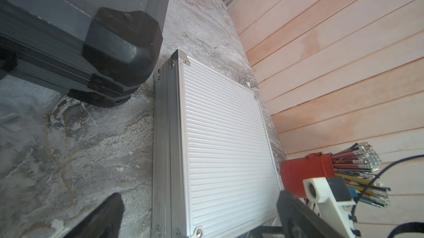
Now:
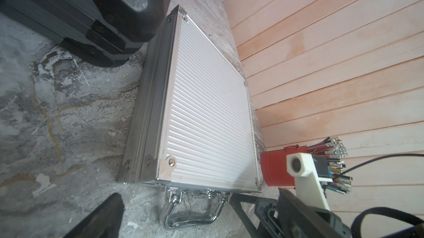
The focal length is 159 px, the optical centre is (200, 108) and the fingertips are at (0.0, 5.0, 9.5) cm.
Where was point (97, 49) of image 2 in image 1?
[99, 95]
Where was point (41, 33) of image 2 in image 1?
[50, 88]
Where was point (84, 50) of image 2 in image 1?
[88, 96]
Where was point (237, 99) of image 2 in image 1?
[250, 117]
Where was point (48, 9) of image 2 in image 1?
[52, 71]
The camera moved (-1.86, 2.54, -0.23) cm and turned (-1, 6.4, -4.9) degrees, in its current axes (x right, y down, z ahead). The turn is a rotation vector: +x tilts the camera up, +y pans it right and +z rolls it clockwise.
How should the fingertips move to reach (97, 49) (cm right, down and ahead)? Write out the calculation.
Match in image 1: (99, 95)
Lens distortion: small, but non-square pixels can throw off triangulation
Depth by eye ≈ 13.9 cm
Right of the camera ≈ -9.0 cm
Down from the camera ≈ -4.8 cm
From the fingertips = (right, down, depth) - fingertips = (-9.0, -4.8, 13.9) - (0.0, 5.0, 9.5) = (-9.0, -9.8, 4.4) cm
Between the fingers? no
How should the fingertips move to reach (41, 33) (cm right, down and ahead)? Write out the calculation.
Match in image 1: (50, 88)
Lens distortion: small, but non-square pixels can throw off triangulation
Depth by eye ≈ 12.8 cm
Right of the camera ≈ -12.8 cm
Down from the camera ≈ -5.7 cm
From the fingertips = (right, down, depth) - fingertips = (-12.8, -5.7, 12.8) - (0.0, 5.0, 9.5) = (-12.8, -10.7, 3.3) cm
Between the fingers? no
